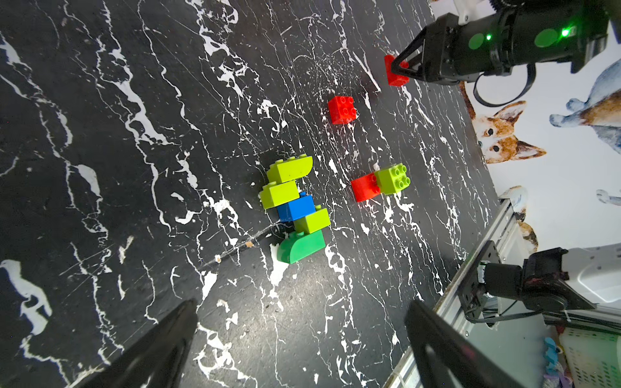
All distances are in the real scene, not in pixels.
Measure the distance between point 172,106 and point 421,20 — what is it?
0.584 m

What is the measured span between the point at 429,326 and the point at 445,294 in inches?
15.85

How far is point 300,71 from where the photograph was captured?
0.982ft

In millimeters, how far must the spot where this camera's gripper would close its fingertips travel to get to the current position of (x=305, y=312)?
176

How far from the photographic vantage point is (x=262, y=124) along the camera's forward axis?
258mm

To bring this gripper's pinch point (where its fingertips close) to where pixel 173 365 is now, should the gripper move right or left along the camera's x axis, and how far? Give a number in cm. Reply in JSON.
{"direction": "left", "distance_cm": 4.7}

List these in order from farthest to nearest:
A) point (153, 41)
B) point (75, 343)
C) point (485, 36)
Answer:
point (485, 36), point (153, 41), point (75, 343)

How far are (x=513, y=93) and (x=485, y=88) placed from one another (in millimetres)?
61

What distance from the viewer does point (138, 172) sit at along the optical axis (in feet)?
0.623

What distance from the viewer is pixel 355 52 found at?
365 mm

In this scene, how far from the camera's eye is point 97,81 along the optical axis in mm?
185

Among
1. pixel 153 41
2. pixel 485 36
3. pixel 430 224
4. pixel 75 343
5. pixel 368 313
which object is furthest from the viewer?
pixel 430 224

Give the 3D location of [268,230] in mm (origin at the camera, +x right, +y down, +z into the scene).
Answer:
(-38, 43, 243)

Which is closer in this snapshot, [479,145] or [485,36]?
[485,36]

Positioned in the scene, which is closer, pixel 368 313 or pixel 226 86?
pixel 226 86

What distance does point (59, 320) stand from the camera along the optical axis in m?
0.154

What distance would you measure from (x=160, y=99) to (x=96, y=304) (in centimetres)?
16.9

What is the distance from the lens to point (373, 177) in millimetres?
311

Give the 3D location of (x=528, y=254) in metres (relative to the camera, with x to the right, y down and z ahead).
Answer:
(0.653, 0.176, 0.627)

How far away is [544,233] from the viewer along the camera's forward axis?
608 millimetres

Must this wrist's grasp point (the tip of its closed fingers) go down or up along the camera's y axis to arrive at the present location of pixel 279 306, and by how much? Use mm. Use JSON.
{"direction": "down", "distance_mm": 69}

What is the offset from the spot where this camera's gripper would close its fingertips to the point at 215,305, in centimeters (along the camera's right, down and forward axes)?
(-8.3, 5.2, 11.0)

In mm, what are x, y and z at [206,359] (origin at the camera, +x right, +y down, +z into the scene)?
(-87, 143, 195)

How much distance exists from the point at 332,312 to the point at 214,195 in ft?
0.631

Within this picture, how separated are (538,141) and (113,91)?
846mm

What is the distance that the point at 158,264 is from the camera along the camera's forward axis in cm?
18.8

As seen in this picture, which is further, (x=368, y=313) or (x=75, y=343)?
(x=368, y=313)
